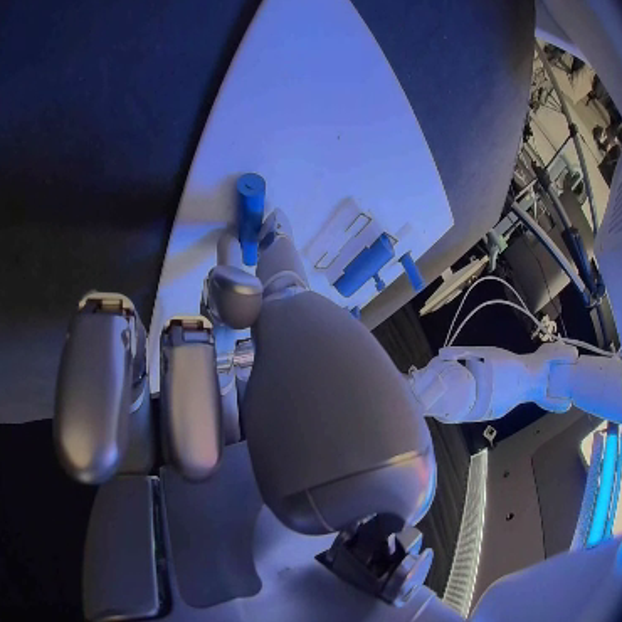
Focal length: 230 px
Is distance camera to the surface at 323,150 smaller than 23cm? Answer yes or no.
yes
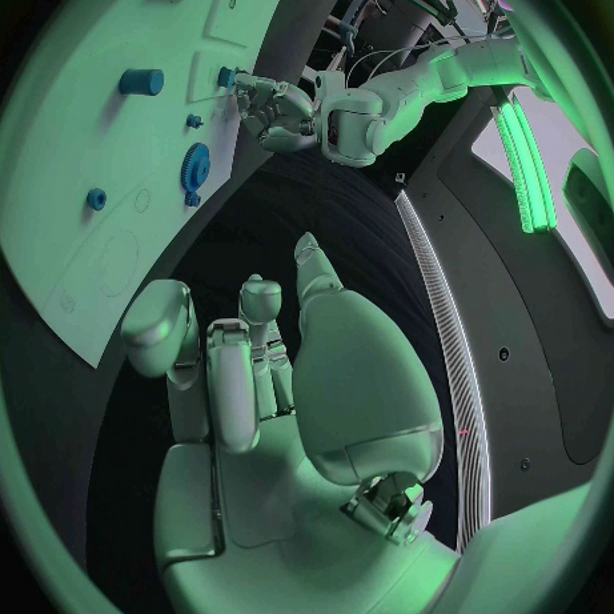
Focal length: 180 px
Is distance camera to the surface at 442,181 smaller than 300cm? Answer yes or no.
yes
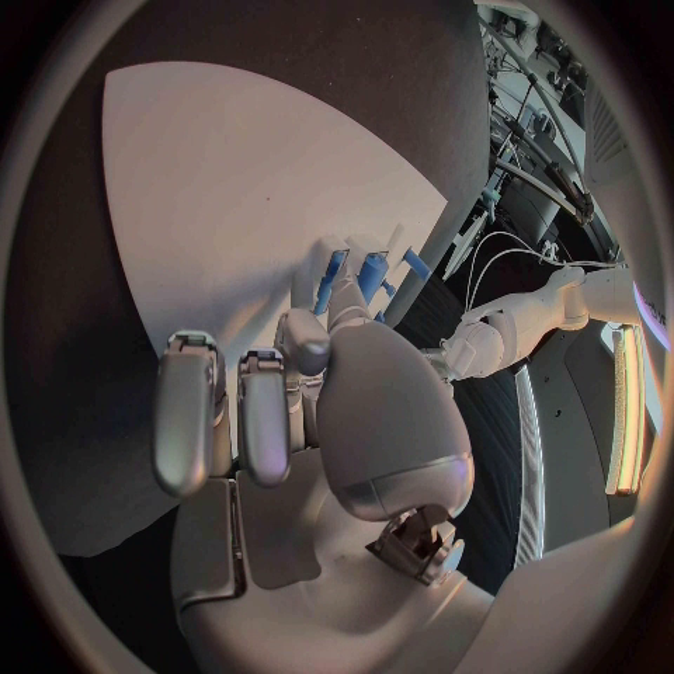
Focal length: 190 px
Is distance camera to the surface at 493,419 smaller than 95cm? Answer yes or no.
no
